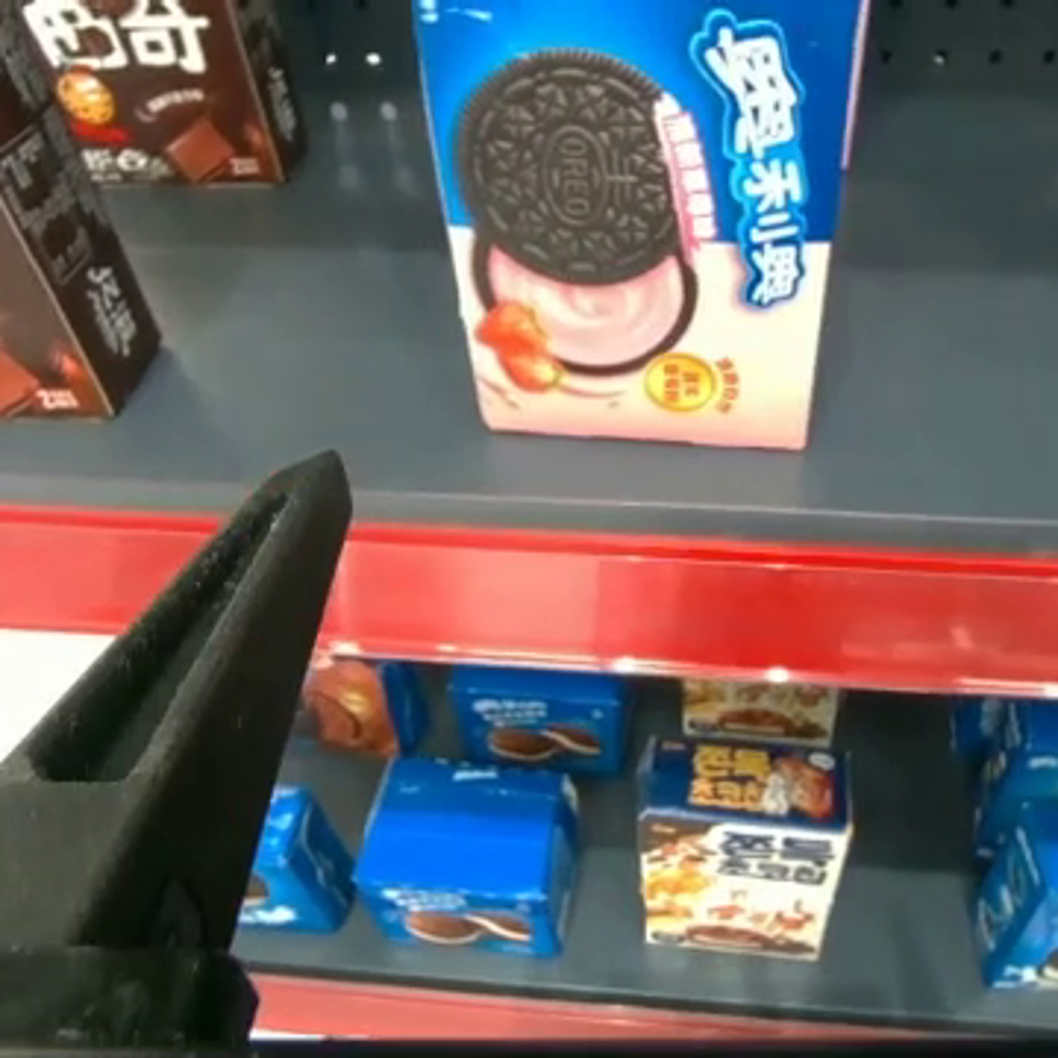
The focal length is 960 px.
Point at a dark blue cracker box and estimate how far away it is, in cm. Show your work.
Pixel: (465, 856)
Edge pixels: (457, 945), (478, 764)
Span in pixels = √((478 − 457)² + (945 − 764)²) = 182 px
Real span ≈ 10.8 cm
Depth = focal length × real span ÷ span in pixels = 960 × 10.8 ÷ 182 = 57.0 cm
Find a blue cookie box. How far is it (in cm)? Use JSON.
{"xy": [304, 865], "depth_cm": 55.2}
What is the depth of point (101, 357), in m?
0.294
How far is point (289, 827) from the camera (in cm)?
53.8
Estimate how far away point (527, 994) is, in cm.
56.7
